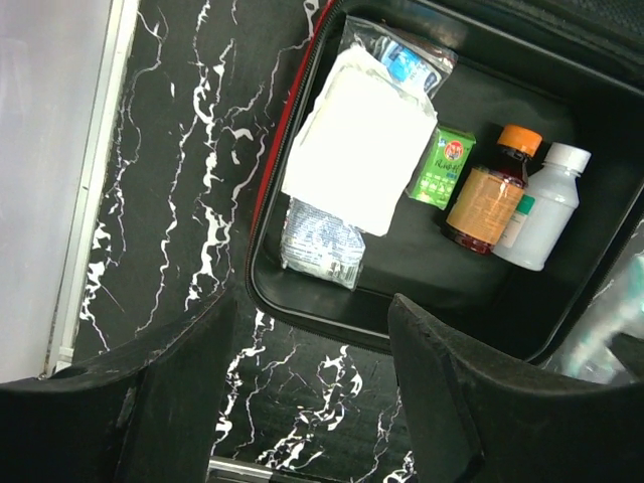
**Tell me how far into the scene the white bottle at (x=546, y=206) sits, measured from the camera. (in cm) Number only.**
30.7

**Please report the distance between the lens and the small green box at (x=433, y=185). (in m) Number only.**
0.313

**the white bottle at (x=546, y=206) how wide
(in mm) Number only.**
40

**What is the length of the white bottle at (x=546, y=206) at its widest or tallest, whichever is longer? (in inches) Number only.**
3.9

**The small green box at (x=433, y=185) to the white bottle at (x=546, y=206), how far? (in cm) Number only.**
9.0

